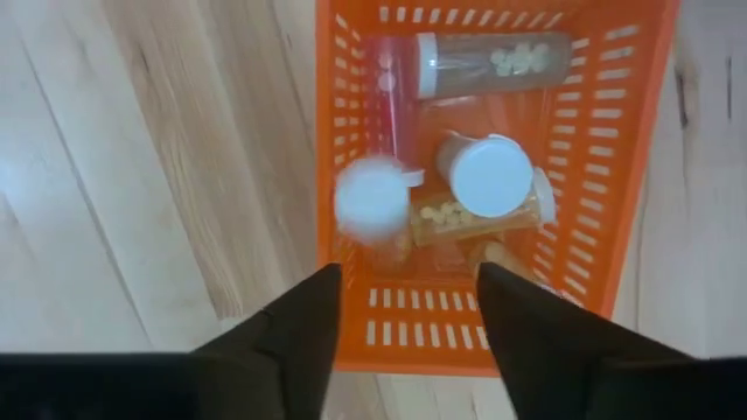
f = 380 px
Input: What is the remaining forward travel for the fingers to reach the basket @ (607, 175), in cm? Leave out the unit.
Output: 4.7
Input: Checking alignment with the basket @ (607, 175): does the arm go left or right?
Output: right
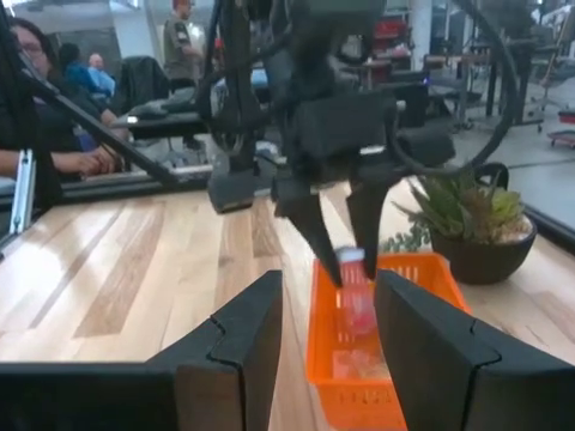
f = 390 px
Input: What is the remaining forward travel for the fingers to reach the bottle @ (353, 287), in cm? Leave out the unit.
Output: 16.2
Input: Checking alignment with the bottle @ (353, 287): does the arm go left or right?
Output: right
